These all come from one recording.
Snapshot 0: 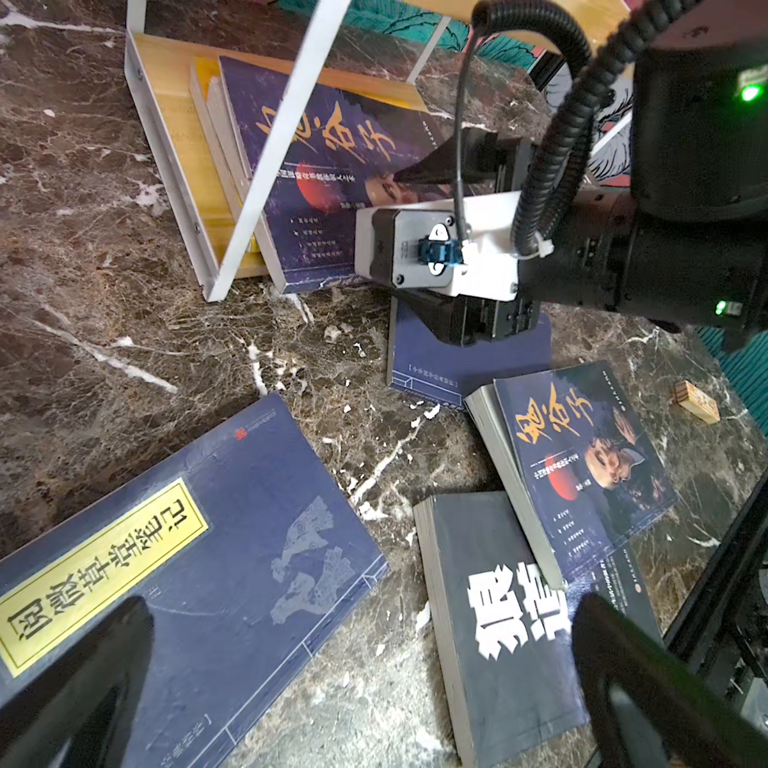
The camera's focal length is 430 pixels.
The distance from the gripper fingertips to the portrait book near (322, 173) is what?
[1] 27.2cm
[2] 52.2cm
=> [1]
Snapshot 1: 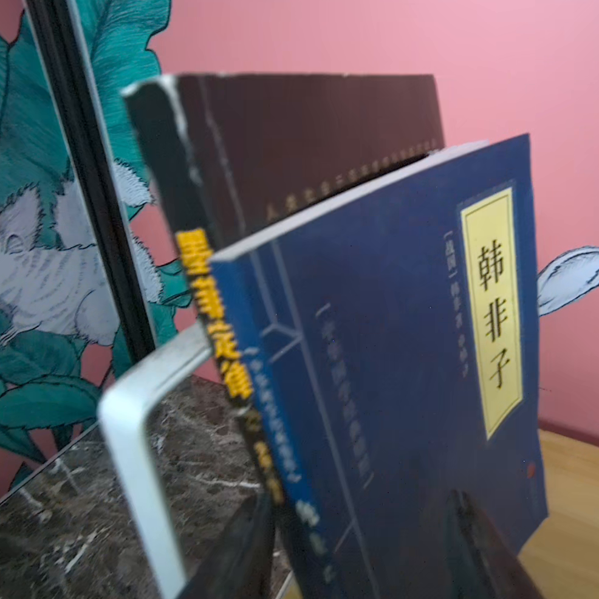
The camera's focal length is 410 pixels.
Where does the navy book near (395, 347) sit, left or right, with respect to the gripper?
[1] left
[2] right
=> [2]
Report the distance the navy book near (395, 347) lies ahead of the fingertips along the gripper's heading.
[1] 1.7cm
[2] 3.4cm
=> [2]
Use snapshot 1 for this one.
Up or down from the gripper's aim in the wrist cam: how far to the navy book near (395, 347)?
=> up by 2.0cm
